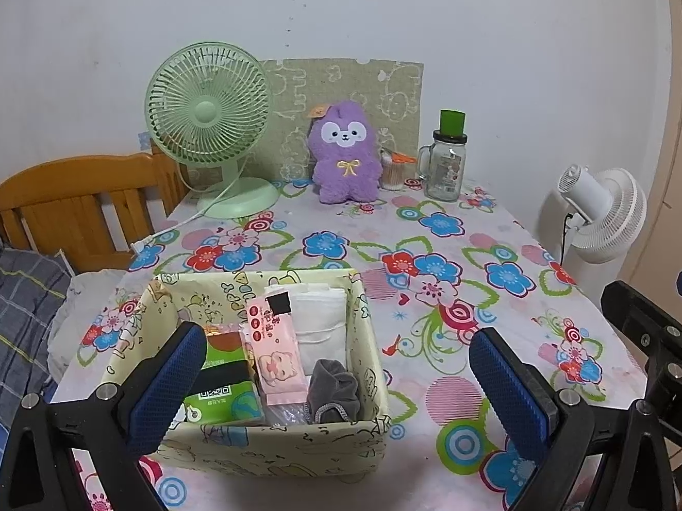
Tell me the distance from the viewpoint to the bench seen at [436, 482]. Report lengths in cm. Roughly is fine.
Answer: 19 cm
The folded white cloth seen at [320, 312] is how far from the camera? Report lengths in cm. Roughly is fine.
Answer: 26 cm
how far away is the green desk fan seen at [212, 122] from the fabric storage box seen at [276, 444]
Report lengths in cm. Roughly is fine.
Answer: 45 cm
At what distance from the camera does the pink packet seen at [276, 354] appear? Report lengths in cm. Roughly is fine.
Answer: 24 cm
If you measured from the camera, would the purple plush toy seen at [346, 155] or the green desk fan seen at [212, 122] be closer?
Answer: The green desk fan
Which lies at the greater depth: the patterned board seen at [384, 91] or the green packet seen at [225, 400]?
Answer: The patterned board
